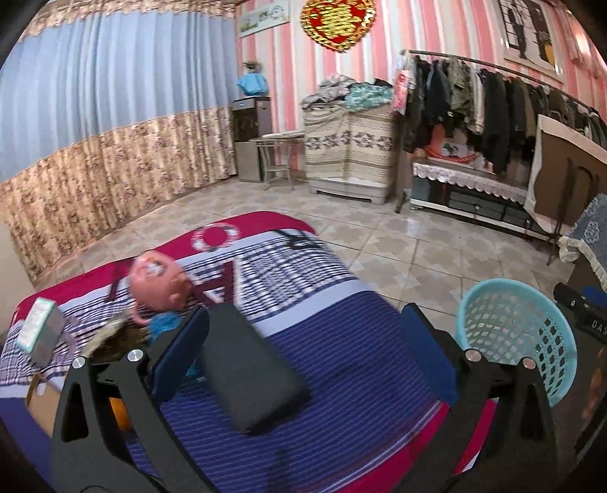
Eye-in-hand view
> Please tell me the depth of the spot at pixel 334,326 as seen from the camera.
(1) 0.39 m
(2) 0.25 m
2
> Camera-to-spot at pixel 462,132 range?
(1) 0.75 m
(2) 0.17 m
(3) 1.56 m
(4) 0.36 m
3
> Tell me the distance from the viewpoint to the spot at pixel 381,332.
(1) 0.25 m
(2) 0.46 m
1
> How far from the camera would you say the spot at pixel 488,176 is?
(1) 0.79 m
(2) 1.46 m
2
